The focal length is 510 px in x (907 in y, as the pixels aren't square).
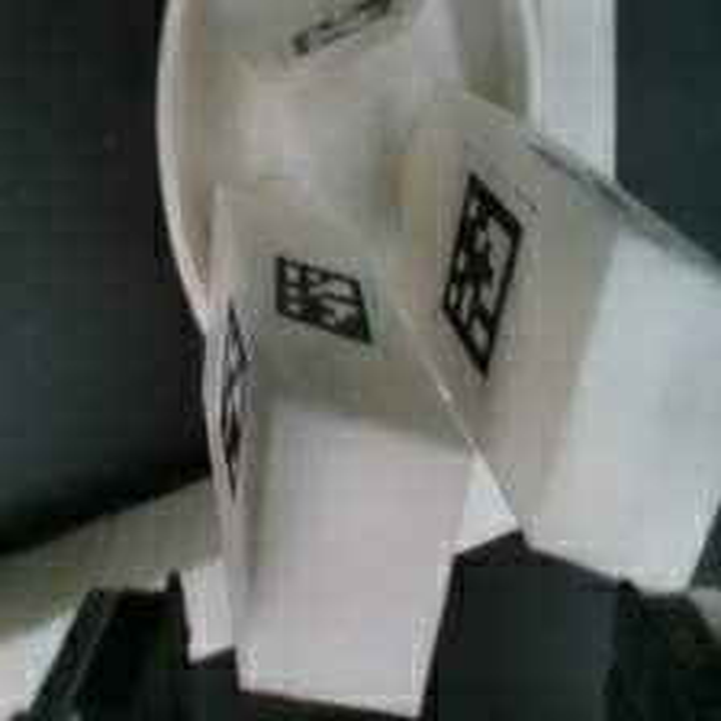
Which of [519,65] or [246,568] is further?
[519,65]

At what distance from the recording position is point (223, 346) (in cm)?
11.9

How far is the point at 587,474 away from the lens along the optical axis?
3.67 inches

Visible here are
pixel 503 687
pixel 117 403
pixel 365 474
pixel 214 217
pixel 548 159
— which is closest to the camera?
pixel 365 474

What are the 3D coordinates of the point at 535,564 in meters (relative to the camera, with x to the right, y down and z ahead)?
(0.072, 0.050, 0.216)

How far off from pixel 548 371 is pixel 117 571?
140 mm

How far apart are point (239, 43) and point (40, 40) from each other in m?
0.06

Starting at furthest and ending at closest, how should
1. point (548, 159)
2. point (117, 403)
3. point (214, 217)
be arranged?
point (117, 403) > point (214, 217) > point (548, 159)

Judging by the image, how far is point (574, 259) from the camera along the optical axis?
0.311 ft

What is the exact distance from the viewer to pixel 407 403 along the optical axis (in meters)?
0.10

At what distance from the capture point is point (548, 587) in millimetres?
220

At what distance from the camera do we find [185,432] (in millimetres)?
181

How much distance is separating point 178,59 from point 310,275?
48 mm

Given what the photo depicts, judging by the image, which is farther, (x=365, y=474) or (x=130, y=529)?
(x=130, y=529)

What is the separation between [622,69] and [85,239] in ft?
0.58

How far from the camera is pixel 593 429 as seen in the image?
92mm

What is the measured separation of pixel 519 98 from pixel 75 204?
0.443ft

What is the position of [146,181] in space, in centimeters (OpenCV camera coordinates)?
(-6.8, -3.0, 15.9)

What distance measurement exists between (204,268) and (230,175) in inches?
0.74

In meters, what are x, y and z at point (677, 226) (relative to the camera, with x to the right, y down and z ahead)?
(0.112, -0.026, 0.184)

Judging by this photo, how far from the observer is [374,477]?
0.290 feet

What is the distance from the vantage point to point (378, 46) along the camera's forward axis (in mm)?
145

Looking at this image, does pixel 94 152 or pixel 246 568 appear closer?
pixel 246 568
